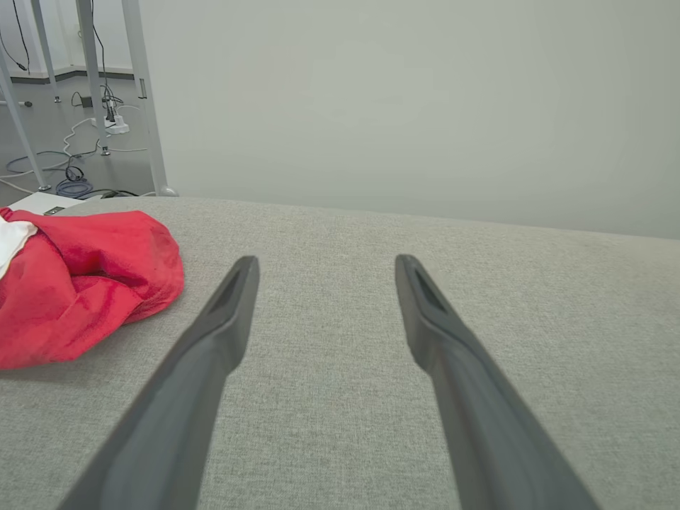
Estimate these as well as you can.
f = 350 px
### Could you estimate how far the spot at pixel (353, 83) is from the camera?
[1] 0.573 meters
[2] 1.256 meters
1

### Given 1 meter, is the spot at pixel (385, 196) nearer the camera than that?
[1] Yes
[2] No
1

